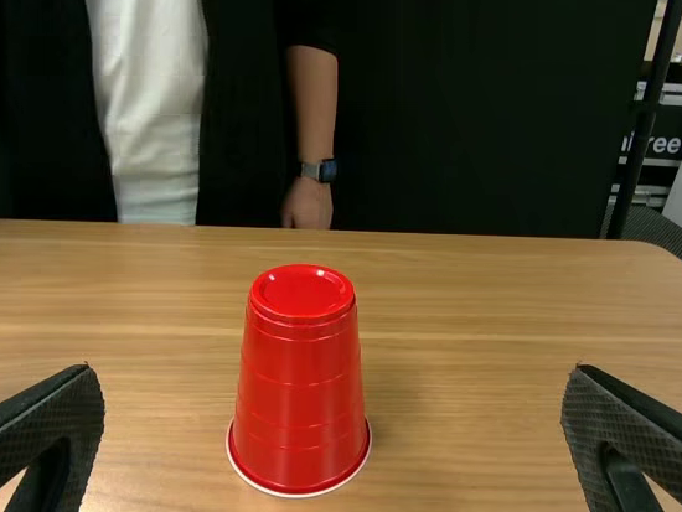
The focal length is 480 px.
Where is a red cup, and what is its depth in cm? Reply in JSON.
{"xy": [298, 440], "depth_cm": 27.3}
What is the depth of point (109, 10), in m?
0.579
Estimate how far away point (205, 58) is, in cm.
62.0
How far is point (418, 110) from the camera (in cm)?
87.0
